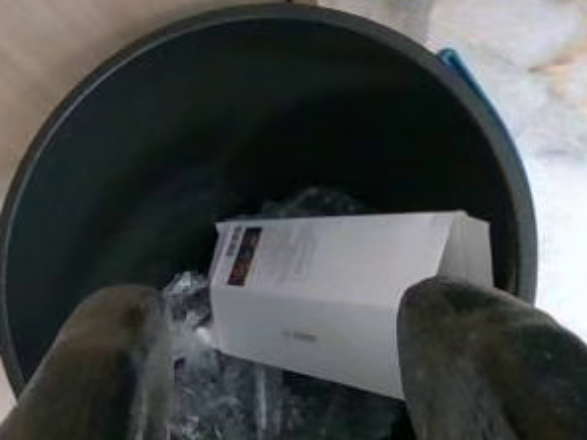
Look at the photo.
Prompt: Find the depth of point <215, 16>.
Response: That's 44.3 cm.

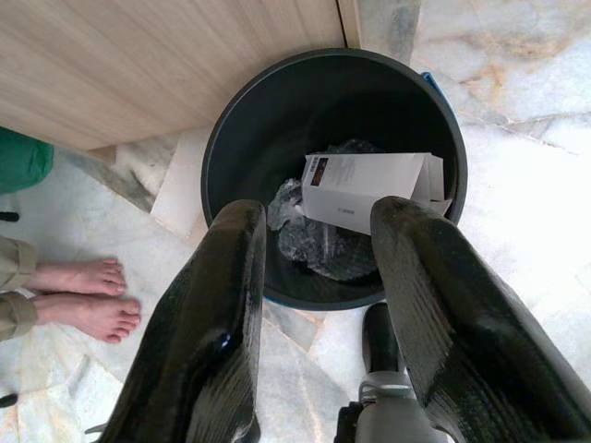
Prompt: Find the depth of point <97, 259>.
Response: That's 81.0 cm.

